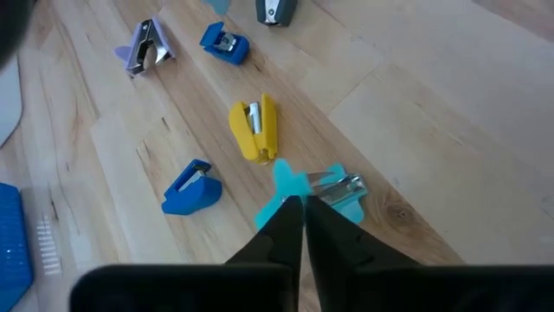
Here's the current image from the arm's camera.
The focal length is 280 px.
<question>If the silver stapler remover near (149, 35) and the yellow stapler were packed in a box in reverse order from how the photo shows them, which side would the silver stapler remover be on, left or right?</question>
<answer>right</answer>
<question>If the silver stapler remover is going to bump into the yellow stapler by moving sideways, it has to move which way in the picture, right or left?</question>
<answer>right</answer>
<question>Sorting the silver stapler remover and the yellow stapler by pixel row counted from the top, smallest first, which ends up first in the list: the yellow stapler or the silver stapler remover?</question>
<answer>the silver stapler remover</answer>
